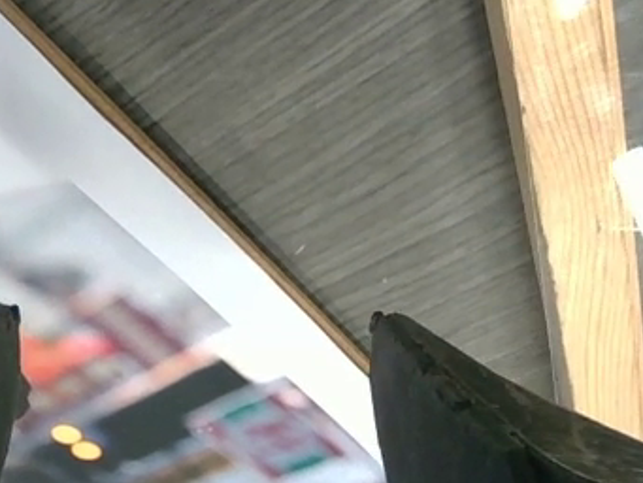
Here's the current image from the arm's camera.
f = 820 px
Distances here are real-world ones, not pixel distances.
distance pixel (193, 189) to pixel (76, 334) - 0.054 metres
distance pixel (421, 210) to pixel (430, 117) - 0.024 metres
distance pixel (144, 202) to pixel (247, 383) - 0.063 metres
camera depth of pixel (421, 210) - 0.183 metres
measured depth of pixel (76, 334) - 0.198 metres
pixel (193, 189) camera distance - 0.172 metres
